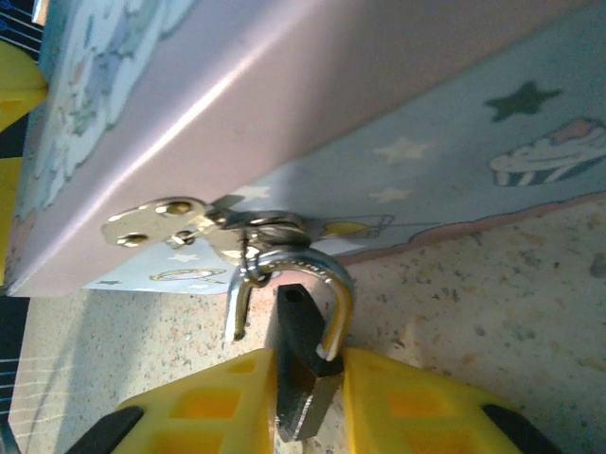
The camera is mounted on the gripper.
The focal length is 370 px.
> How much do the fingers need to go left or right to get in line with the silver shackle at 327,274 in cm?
The side offset from the fingertips to the silver shackle at 327,274 works out to 0.3cm to the right.
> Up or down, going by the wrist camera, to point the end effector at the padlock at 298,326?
In the camera picture, the jaws need to travel toward the padlock at 298,326 by going up.
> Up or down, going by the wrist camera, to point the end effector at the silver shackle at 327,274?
Going by the hand-eye camera, the hand must shift toward the silver shackle at 327,274 up.
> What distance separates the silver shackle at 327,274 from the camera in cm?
In camera coordinates, the silver shackle at 327,274 has a depth of 7.3cm.
